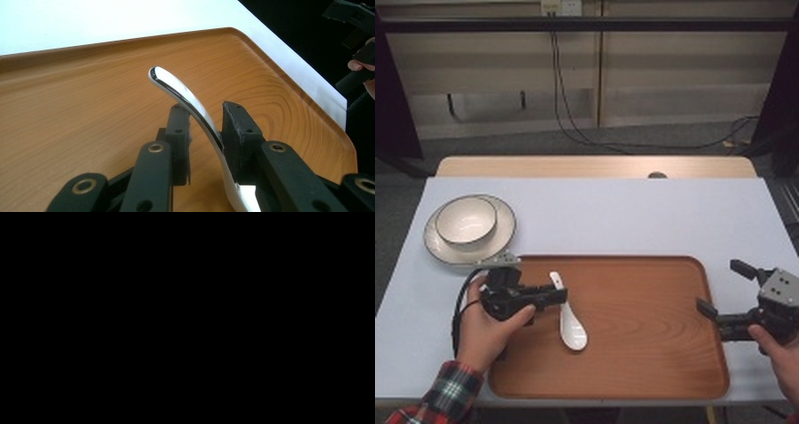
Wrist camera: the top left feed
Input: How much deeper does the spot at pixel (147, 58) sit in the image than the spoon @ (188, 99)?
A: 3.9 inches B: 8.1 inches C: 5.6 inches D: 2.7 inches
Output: A
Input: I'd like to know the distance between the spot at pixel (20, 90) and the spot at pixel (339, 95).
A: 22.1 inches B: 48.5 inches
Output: A
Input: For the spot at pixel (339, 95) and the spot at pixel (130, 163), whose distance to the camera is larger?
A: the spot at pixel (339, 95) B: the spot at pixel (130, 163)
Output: A
